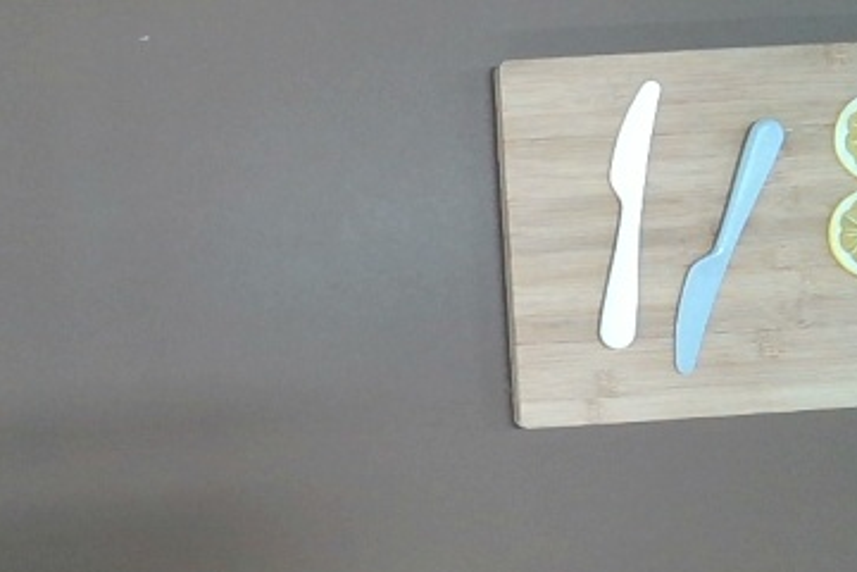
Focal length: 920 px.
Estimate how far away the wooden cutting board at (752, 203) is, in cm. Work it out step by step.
Physical size: about 23.6 cm
Edge pixels: (744, 48), (763, 410)
Size in pixels = sqrt((763 - 744)^2 + (410 - 48)^2) = 362 px
Distance = focal length * physical size / size in pixels = 920 * 23.6 / 362 = 60.0 cm
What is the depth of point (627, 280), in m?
0.593
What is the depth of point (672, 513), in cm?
60.8
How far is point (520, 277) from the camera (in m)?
0.592
